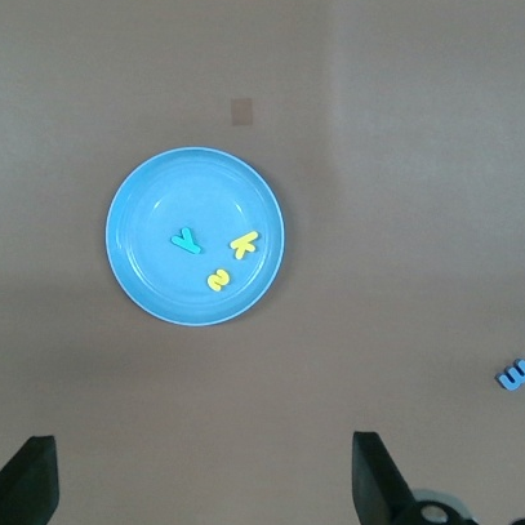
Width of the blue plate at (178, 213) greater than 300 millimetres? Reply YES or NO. NO
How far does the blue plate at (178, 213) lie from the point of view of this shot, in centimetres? 56.7 centimetres
